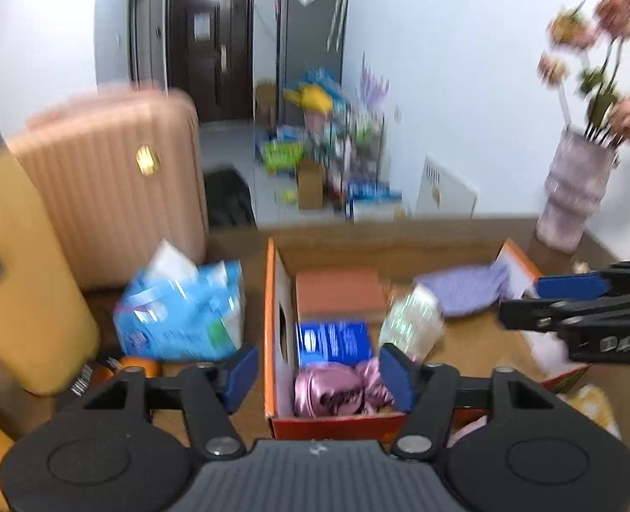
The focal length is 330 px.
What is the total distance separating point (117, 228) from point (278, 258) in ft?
0.65

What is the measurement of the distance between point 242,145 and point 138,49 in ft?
5.47

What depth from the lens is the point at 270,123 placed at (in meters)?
3.51

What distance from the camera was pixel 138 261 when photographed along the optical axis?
0.37 metres

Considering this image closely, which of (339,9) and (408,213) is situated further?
(339,9)

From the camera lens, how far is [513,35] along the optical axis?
2.441 ft

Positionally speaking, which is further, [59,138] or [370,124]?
[370,124]

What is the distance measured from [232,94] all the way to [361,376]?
4.47 meters

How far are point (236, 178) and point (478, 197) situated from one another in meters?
0.87

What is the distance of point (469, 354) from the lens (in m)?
0.33

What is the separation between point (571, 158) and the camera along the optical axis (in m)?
0.45

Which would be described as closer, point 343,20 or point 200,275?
point 200,275

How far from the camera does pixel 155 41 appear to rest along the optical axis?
3008 mm

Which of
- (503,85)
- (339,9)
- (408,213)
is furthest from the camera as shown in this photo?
(339,9)

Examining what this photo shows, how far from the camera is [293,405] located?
0.809ft

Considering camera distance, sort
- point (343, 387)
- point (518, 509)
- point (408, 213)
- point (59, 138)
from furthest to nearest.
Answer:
1. point (408, 213)
2. point (59, 138)
3. point (343, 387)
4. point (518, 509)

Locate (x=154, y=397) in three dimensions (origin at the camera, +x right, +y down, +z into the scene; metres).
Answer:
(-0.049, 0.042, 0.085)

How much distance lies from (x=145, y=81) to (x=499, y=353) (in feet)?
12.93

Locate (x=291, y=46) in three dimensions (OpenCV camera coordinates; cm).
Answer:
(-20.5, -176.4, 234.4)

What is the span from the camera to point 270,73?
3.81 meters

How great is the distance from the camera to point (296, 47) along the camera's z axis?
7.738 feet

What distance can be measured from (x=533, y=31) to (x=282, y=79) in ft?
7.37

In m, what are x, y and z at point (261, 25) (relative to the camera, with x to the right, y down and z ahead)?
(-0.700, -2.982, 3.433)
